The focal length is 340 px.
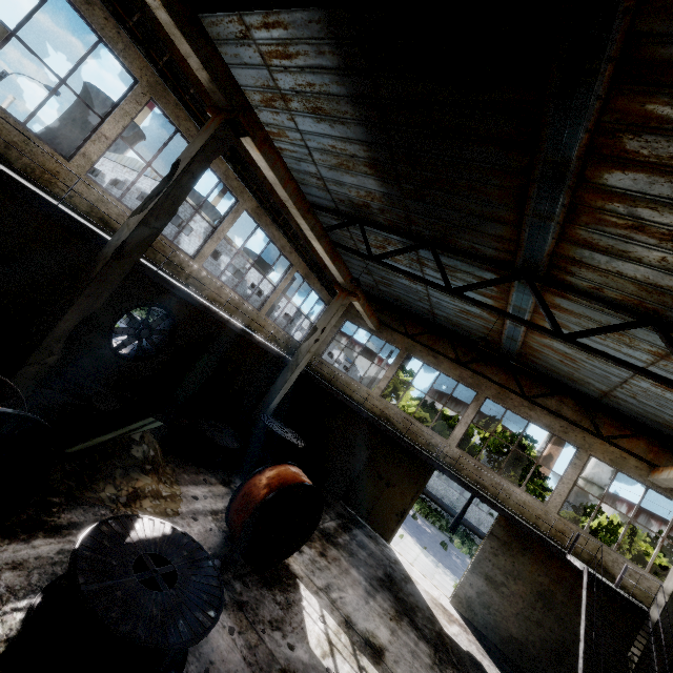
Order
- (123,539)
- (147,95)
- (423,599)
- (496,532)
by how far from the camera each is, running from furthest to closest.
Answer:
(496,532), (423,599), (147,95), (123,539)

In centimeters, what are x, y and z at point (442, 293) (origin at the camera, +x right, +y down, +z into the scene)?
(424, -171, 1350)

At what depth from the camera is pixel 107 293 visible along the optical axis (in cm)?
699

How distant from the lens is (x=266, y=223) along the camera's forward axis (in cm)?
1307

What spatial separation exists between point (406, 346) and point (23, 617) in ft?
49.9

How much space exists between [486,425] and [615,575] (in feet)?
60.3

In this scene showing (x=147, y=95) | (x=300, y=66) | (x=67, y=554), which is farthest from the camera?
(x=147, y=95)

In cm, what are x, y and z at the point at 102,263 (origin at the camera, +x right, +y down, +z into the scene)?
(-470, -147, 675)

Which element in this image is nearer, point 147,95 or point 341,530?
point 147,95

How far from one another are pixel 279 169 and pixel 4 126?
566cm

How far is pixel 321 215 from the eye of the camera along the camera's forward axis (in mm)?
13609

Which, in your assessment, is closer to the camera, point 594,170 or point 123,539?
point 123,539

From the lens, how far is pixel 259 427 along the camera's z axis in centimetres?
1352

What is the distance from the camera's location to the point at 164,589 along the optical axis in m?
4.34

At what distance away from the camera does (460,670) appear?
8.82 meters

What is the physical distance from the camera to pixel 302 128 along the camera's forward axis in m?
9.39

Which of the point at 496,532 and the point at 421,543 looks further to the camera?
the point at 421,543

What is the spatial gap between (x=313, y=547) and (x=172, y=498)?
178 inches

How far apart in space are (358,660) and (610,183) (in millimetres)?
10089

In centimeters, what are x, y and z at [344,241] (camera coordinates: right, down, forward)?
(34, -413, 1459)

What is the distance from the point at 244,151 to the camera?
11.1m

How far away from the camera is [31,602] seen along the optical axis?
13.5 feet

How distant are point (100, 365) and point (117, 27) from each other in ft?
29.0
